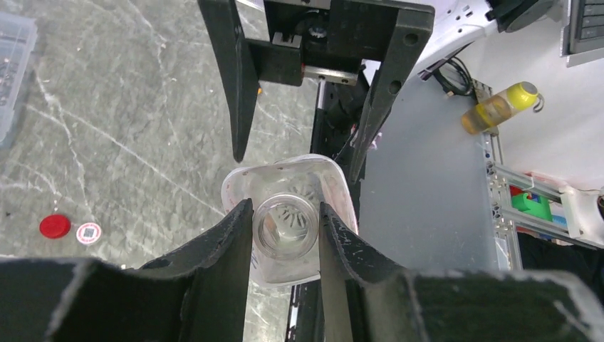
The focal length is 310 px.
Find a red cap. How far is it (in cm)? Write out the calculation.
Pixel: (55, 224)
Edge pixels: (55, 214), (55, 238)
Apparent size = 238 - 214 = 24 px
Physical size ~ 3.2 cm
Depth = focal length * physical size / apparent size = 310 * 3.2 / 24 = 41.3 cm
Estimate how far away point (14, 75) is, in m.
0.43
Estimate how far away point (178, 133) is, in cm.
52.8
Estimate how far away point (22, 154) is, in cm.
42.9
